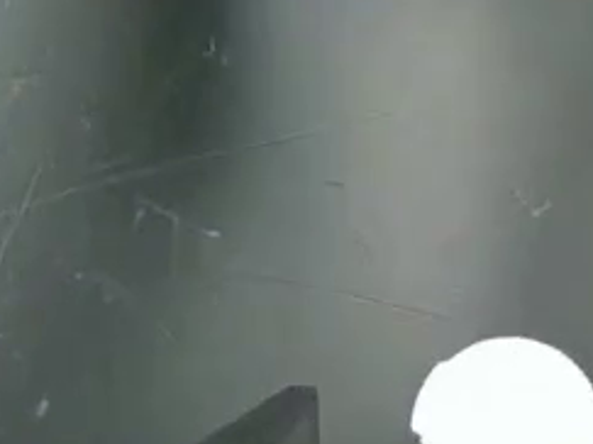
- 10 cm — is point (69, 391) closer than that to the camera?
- no
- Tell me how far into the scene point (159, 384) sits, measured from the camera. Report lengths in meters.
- roughly 0.18 m
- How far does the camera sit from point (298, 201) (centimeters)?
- roughly 19 cm
